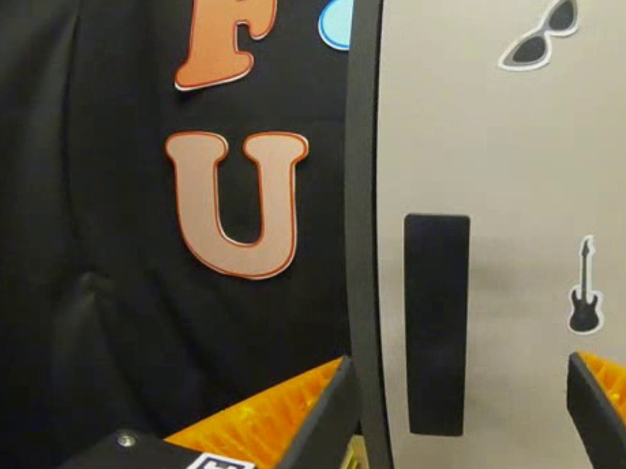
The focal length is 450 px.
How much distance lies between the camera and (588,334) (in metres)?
0.209

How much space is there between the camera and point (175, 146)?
2.905 ft

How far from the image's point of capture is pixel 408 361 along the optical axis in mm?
240

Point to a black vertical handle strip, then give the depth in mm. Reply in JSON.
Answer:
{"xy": [437, 325], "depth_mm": 229}

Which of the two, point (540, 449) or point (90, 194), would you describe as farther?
point (90, 194)

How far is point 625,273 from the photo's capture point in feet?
0.641

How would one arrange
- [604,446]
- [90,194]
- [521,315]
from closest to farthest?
[604,446] < [521,315] < [90,194]

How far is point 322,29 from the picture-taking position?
0.756 m

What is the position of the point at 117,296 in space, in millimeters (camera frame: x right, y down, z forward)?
(-461, 172, 963)

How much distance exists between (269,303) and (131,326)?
0.375 meters

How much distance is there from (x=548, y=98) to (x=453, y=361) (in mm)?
171

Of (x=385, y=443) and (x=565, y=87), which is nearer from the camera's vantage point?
(x=565, y=87)

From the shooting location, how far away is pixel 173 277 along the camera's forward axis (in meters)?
0.943

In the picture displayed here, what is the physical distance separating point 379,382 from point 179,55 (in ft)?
2.846

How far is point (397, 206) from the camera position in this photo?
0.227m

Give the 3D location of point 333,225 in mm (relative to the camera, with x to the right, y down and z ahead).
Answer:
(35, -18, 793)

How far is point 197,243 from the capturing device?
902 millimetres

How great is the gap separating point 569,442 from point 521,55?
0.274m
